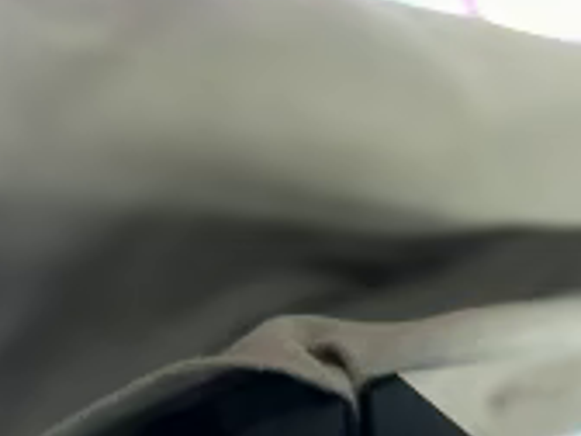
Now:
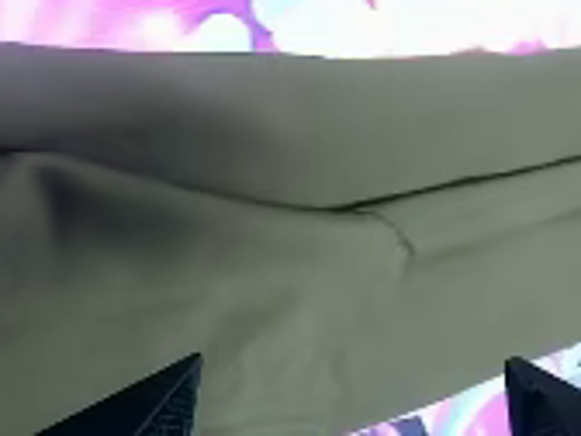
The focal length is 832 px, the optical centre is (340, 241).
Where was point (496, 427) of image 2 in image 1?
out of view
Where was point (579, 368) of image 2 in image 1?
out of view
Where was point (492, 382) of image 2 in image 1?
out of view
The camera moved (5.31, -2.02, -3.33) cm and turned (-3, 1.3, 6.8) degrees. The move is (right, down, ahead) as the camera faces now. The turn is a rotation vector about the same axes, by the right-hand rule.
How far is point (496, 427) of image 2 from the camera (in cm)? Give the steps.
Same point in image 1: out of view, so can't triangulate
Depth by eye ≈ 47.7 cm
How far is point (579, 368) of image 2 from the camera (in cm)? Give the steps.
Same point in image 1: out of view, so can't triangulate
Depth by eye ≈ 52.3 cm
